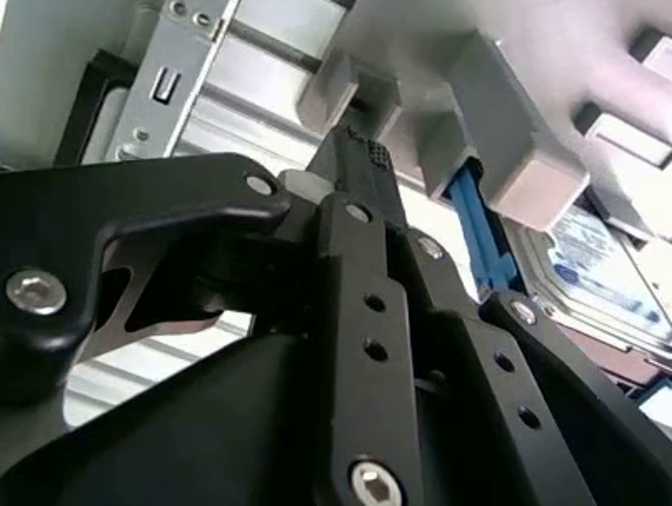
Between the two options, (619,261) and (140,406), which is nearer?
(140,406)

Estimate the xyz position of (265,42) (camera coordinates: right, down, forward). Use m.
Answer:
(-0.038, -0.114, 0.351)

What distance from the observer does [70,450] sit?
63 mm

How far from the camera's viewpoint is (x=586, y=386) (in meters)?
0.11

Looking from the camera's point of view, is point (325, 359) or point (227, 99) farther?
point (227, 99)

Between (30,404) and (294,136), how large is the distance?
322mm

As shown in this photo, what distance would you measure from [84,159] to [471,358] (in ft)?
0.49

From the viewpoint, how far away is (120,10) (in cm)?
18.6

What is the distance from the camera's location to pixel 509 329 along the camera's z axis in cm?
11.6

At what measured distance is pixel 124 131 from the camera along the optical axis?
19.3 cm

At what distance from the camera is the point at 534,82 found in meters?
0.36

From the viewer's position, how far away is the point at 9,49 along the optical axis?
0.630ft

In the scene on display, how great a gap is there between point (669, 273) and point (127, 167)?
16.79 inches

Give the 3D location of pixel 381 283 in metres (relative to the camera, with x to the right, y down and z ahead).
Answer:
(0.007, 0.004, 0.101)

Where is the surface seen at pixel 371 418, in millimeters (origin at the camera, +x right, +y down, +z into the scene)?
(4, 18, 74)

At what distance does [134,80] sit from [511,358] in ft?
0.46

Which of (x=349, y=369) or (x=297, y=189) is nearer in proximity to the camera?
(x=349, y=369)

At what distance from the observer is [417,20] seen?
1.112 ft

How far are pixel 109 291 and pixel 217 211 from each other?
2.0 cm

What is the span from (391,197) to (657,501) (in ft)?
0.24

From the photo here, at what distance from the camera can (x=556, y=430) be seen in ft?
0.29

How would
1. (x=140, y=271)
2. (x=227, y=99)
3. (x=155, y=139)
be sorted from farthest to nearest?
(x=227, y=99)
(x=155, y=139)
(x=140, y=271)

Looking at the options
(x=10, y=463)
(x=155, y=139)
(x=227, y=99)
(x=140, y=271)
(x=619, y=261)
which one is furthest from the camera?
(x=227, y=99)
